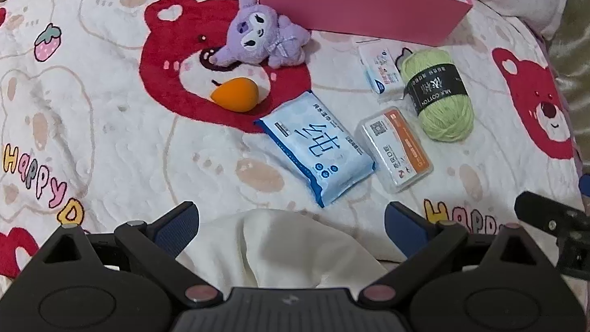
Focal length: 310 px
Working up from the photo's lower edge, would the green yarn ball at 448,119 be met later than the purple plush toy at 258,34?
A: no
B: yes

A: no

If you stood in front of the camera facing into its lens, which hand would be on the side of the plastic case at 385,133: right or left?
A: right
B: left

B: left

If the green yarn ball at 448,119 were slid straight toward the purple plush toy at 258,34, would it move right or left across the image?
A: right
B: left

B: left

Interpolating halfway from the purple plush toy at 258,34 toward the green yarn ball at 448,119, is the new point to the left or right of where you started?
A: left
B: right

B: right

